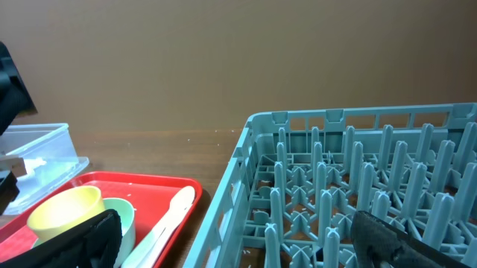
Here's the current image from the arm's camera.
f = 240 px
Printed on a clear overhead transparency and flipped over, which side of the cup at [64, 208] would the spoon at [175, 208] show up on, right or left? left
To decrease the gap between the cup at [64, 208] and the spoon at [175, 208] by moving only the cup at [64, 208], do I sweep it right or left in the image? right
